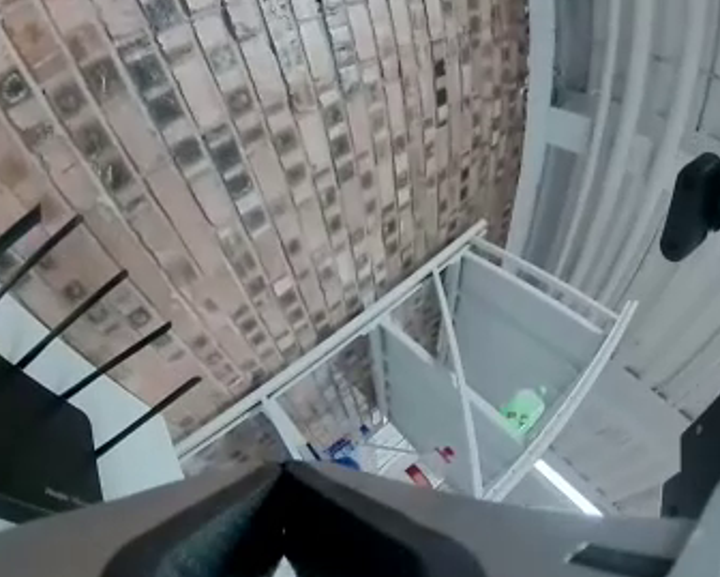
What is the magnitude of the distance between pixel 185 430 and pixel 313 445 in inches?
30.03

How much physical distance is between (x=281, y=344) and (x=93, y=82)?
754 mm

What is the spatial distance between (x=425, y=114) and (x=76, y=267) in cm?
88.8

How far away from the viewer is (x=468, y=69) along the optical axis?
0.860 meters

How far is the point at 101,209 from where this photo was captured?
0.414 m

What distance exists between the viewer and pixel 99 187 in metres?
0.396

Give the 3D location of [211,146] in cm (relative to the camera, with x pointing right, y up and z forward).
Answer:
(-25.0, 25.3, 50.0)

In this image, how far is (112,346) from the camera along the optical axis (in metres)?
0.534

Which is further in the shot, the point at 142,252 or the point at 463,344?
the point at 463,344

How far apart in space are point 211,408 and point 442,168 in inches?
39.56

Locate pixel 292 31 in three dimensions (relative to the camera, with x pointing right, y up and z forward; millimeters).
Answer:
(-99, 467, 492)

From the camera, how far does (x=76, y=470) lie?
0.252m

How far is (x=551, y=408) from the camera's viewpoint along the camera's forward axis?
1260mm

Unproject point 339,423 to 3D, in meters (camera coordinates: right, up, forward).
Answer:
(-0.080, -0.641, 1.476)

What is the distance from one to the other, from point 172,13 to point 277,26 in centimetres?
18.5

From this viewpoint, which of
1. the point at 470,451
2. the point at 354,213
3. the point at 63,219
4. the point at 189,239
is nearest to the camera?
the point at 63,219

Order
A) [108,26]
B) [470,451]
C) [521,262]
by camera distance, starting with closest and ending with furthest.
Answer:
[108,26] < [470,451] < [521,262]

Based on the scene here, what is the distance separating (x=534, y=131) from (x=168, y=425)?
1785 millimetres

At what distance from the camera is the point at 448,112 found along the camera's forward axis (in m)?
0.892

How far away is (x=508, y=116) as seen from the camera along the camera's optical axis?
1.131 m

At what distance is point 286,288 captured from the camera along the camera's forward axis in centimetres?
79.7

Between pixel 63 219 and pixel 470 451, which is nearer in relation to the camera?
pixel 63 219

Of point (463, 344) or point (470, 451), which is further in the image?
point (463, 344)
